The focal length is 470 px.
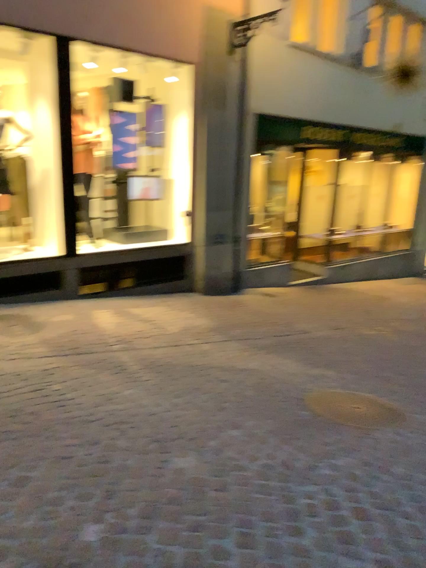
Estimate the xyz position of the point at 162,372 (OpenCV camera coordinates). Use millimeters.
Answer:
(-389, 736, 3646)

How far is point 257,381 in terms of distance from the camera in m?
3.67

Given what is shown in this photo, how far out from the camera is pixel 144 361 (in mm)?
3867

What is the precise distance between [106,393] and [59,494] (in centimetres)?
116

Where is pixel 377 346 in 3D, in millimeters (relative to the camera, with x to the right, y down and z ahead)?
(1733, 718, 4938)

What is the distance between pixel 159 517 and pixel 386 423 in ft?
5.80

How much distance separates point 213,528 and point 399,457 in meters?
1.26

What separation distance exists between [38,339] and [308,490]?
9.24ft

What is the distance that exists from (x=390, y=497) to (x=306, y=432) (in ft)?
2.23

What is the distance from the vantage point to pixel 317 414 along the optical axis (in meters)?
3.11

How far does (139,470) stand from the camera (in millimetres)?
2248

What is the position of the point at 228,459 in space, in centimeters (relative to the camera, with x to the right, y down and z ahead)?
(8, 94, 242)

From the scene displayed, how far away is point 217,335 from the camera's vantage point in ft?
16.2

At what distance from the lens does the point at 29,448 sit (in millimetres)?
2363

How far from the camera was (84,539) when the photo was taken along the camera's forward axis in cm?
175

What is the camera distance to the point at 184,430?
2699mm

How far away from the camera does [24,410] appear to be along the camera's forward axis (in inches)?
109
